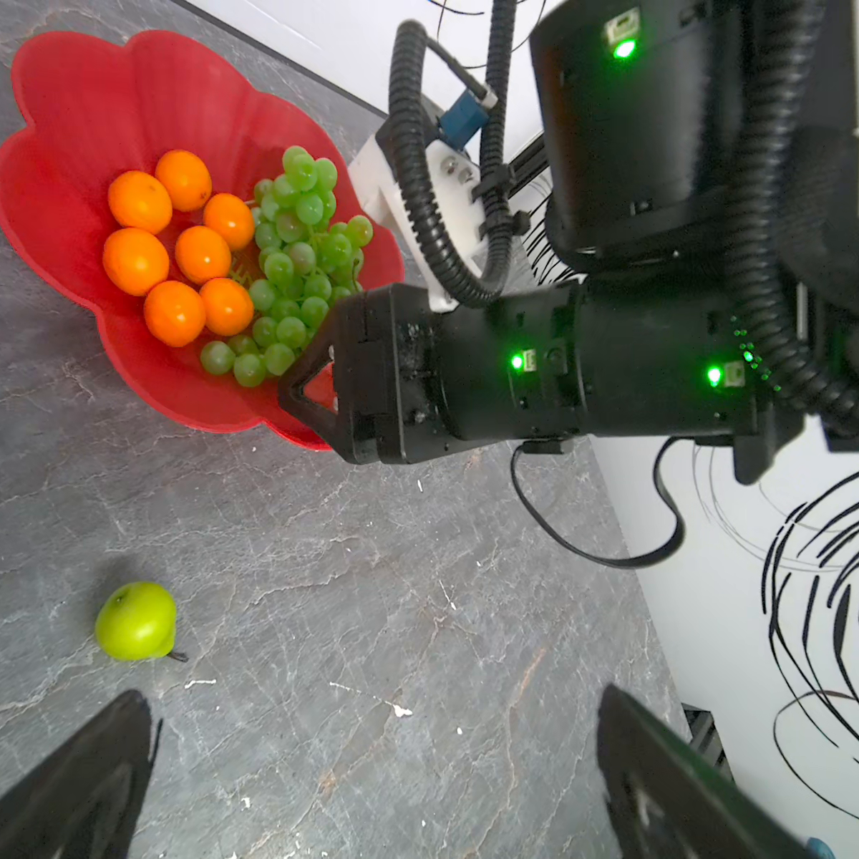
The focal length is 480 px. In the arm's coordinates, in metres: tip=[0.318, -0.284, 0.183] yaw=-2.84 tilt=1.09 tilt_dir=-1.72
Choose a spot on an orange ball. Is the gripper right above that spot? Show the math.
Orange ball: pixel (173, 308)
Going straight down, the gripper lands at: (121, 703)
Offset right in the image: about -0.020 m (measured parallel to the ground, though from here the point appears right of the landing spot)
Offset up in the image: about 0.176 m
Image right, in the arm's axes = (cos(yaw), sin(yaw)) = (cos(-2.84), sin(-2.84)) = (-0.955, -0.297)
Image up, in the arm's axes = (-sin(yaw), cos(yaw)) = (0.297, -0.955)
Move = offset right * image right + offset up * image up = -0.020 * (-0.955, -0.297) + 0.176 * (0.297, -0.955) = (0.071, -0.162) m
Target = tip + move = (0.318, -0.284) + (0.071, -0.162) = (0.389, -0.446) m
Distance to move = sqrt(0.071^2 + (-0.162)^2) = 0.177 m
Lined up (within 0.02 m)? 0.177 >= 0.02, so no
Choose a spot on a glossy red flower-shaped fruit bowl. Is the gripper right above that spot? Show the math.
Glossy red flower-shaped fruit bowl: pixel (116, 105)
Going straight down, the gripper lands at: (121, 703)
Offset right in the image: about -0.072 m
Offset up in the image: about 0.286 m
Image right, in the arm's axes = (cos(yaw), sin(yaw)) = (cos(-2.84), sin(-2.84)) = (-0.955, -0.297)
Image up, in the arm's axes = (-sin(yaw), cos(yaw)) = (0.297, -0.955)
Move = offset right * image right + offset up * image up = -0.072 * (-0.955, -0.297) + 0.286 * (0.297, -0.955) = (0.154, -0.252) m
Target = tip + move = (0.318, -0.284) + (0.154, -0.252) = (0.472, -0.536) m
Distance to move = sqrt(0.154^2 + (-0.252)^2) = 0.295 m
Lined up (within 0.02 m)? 0.295 >= 0.02, so no
